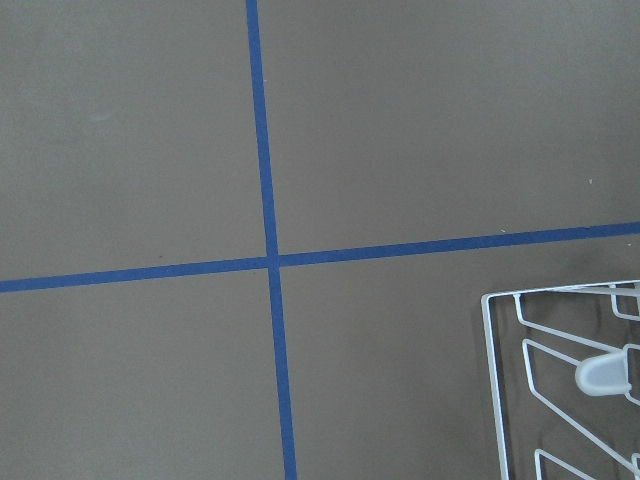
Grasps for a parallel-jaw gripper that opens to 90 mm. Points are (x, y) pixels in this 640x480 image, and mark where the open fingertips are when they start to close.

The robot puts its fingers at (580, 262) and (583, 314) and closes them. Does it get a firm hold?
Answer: Yes

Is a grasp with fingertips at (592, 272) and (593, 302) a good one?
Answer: Yes

